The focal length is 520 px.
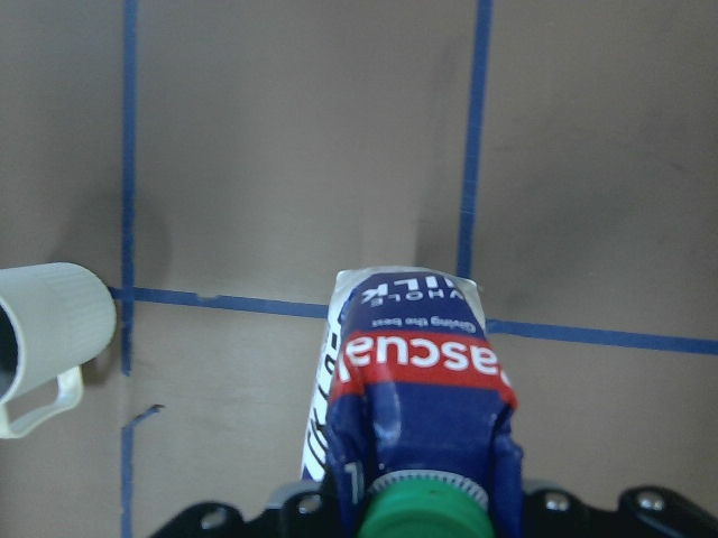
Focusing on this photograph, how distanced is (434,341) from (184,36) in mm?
314

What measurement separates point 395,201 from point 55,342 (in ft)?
0.76

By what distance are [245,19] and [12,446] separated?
1.236 feet

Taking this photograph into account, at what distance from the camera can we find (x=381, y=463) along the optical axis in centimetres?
11.9

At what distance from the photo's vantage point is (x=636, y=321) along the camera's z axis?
1.124ft

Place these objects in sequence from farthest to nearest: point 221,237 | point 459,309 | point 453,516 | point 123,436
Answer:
point 123,436 > point 221,237 > point 459,309 > point 453,516

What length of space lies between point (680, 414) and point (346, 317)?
0.29 metres

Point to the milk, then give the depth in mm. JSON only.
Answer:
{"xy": [416, 381], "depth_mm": 130}

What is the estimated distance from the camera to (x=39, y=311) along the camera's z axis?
12.24 inches

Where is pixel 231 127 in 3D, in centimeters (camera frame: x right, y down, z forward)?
(-9.0, -9.8, 36.1)

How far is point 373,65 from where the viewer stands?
1.129 ft

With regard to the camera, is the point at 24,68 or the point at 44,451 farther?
the point at 44,451

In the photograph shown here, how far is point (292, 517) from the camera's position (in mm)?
108

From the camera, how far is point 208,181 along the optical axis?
368mm

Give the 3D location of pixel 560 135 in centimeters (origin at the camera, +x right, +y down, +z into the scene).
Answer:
(12.8, -8.6, 33.5)

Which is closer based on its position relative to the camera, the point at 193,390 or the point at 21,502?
the point at 193,390

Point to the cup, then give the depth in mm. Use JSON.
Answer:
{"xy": [44, 326], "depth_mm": 311}

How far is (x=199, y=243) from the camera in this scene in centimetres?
37.5

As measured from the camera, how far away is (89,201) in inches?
15.02
